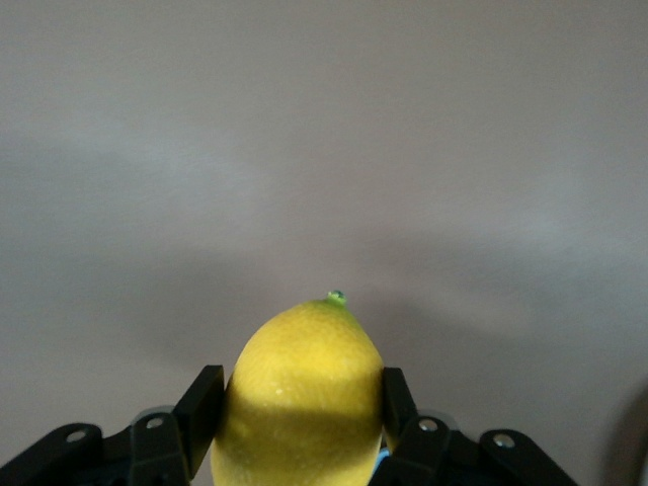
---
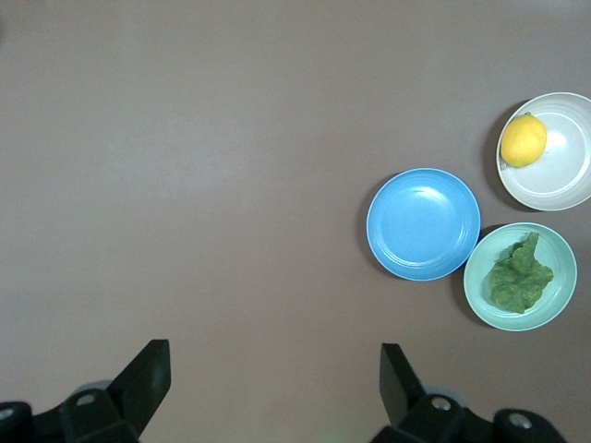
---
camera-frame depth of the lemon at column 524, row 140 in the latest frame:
56cm
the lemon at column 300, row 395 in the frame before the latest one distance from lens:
12cm
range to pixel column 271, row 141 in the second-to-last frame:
27cm
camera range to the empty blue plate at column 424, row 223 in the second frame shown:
64cm
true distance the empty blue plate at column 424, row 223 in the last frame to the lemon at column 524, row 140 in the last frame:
20cm
